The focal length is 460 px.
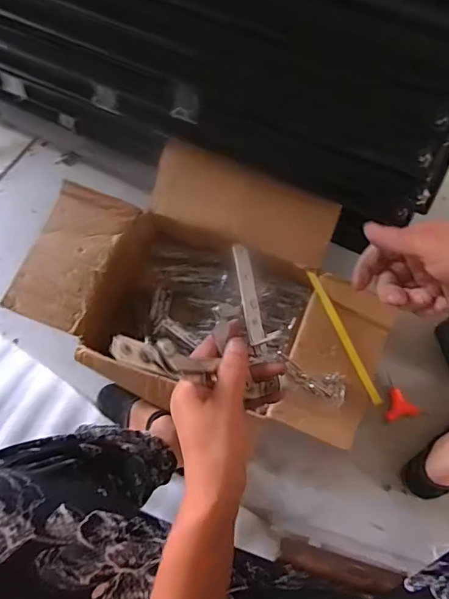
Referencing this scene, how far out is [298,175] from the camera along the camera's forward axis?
2.488ft

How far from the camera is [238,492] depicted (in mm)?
344

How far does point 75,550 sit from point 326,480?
0.55 m

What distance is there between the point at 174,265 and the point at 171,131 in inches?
10.05

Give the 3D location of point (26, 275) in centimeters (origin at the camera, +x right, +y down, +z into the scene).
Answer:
(-34.7, -4.2, 81.2)

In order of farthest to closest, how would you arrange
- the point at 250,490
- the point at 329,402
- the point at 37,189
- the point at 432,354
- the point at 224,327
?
1. the point at 37,189
2. the point at 432,354
3. the point at 250,490
4. the point at 329,402
5. the point at 224,327

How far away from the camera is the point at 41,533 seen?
0.38m

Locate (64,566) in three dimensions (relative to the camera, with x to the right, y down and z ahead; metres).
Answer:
(-0.130, 0.217, 0.374)

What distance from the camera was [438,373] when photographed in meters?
0.89

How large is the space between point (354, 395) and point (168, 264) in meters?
0.44

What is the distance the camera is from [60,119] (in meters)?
1.04

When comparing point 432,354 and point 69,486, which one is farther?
point 432,354

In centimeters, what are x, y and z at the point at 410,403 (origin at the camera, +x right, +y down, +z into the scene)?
(35.1, 19.6, 86.7)

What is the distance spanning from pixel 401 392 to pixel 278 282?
1.020ft

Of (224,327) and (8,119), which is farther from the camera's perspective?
(8,119)

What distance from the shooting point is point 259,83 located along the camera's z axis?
25.25 inches

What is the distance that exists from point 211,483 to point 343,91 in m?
0.49

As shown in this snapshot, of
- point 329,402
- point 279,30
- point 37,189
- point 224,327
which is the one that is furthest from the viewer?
point 37,189

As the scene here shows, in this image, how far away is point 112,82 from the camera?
30.56 inches

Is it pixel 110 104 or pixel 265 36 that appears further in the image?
pixel 110 104

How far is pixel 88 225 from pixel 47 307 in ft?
0.56

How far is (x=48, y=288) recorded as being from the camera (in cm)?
81.0

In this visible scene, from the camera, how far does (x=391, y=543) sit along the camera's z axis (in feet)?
2.61
